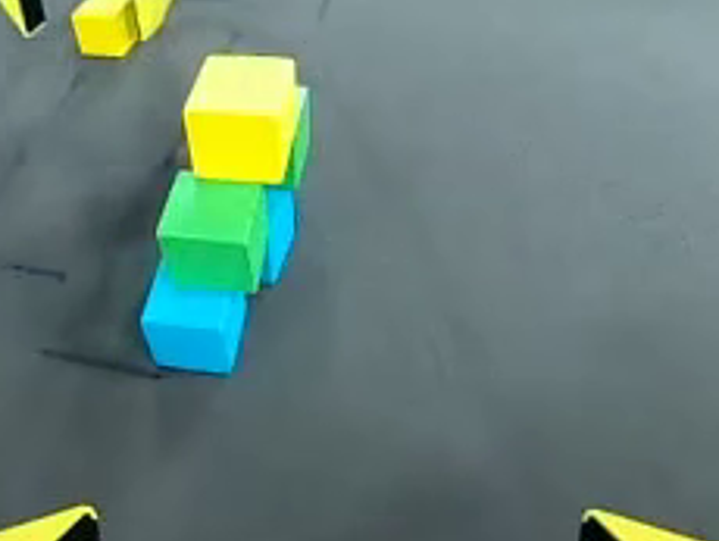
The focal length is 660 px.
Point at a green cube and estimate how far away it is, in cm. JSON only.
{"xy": [214, 220], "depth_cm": 20.7}
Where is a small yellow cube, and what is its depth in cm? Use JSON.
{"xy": [107, 23], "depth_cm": 34.6}
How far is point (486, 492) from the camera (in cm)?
21.2
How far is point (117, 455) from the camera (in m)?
0.220
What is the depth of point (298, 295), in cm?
26.2
